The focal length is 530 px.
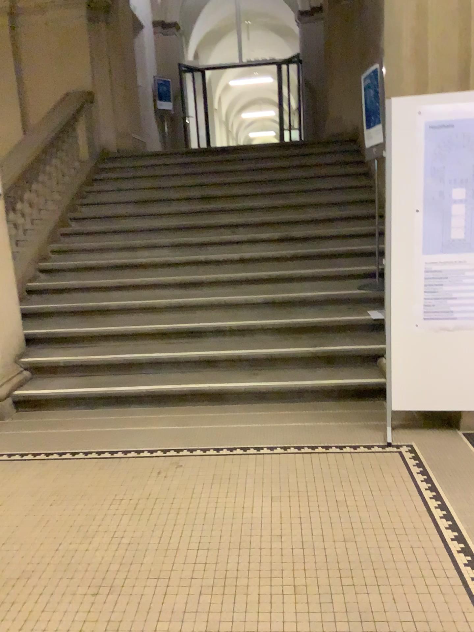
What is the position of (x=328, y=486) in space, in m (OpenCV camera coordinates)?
(0.46, 0.89, 2.65)

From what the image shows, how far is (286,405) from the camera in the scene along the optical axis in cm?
376

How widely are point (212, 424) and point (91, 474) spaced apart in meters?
0.88

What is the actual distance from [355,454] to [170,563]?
1255 millimetres

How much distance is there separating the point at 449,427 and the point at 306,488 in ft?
3.75

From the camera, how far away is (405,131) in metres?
2.91

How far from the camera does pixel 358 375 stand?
12.5 ft

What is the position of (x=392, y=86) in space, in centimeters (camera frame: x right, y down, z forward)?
(98, -139, 330)

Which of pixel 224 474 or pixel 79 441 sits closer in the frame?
pixel 224 474

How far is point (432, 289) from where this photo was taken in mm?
3039

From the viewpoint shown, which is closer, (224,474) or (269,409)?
(224,474)

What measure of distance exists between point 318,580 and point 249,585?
26 centimetres

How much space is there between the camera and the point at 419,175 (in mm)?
2926

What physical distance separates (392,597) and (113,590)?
1.04 metres

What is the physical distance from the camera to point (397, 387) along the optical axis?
3191 mm

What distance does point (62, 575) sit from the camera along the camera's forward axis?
2121mm

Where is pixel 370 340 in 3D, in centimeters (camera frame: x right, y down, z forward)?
(106, 25, 417)

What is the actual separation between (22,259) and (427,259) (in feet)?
10.4

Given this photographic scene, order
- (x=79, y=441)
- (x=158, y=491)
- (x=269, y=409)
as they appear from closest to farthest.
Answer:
(x=158, y=491)
(x=79, y=441)
(x=269, y=409)

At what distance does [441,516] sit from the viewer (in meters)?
2.35

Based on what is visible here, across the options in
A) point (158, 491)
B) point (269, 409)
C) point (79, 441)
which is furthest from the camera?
point (269, 409)

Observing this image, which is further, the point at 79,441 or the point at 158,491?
the point at 79,441

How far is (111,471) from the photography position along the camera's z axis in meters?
2.91
